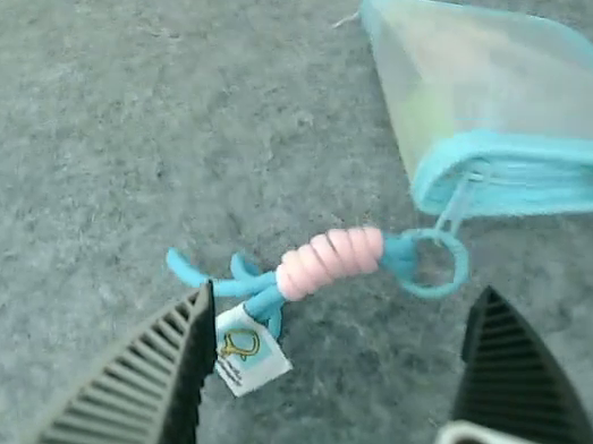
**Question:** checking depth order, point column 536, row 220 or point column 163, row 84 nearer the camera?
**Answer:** point column 536, row 220

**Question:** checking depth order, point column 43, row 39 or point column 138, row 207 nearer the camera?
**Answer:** point column 138, row 207

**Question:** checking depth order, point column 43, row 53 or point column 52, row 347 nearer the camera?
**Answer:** point column 52, row 347

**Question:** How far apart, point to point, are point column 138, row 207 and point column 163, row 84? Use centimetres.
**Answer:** 7.9 centimeters

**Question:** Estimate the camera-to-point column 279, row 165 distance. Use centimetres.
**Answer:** 24.6 centimeters

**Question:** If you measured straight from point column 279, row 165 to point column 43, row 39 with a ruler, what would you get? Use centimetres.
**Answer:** 17.7 centimeters

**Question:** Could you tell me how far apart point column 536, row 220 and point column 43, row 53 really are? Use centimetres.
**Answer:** 27.9 centimeters

